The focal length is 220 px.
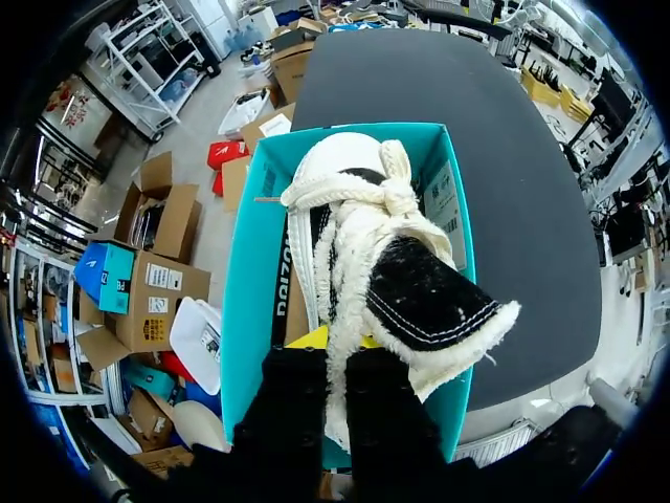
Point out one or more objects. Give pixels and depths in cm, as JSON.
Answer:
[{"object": "open teal cardboard shoebox", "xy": [253, 263], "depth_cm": 22.5}]

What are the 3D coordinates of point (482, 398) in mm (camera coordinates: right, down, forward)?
(221, 233, 222)

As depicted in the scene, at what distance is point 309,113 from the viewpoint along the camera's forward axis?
1.415 feet

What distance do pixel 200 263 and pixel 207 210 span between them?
382 millimetres

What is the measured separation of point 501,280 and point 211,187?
1708 mm

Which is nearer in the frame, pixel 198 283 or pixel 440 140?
pixel 440 140

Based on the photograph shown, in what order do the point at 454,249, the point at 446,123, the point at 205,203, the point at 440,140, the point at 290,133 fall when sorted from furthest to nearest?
the point at 205,203, the point at 446,123, the point at 290,133, the point at 440,140, the point at 454,249

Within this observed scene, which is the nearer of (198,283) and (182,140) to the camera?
(198,283)

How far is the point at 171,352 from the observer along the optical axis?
2.753 feet

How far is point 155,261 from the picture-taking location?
805 mm

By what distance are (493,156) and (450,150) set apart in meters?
0.249

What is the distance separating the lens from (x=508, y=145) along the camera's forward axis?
1.070ft

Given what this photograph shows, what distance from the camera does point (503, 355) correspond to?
9.26 inches

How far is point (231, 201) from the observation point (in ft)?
2.792

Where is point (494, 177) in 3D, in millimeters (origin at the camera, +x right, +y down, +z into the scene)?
(287, -125, 315)

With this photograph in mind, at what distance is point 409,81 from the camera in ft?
1.367

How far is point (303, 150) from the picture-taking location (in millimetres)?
253

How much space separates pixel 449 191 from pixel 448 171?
0.021m
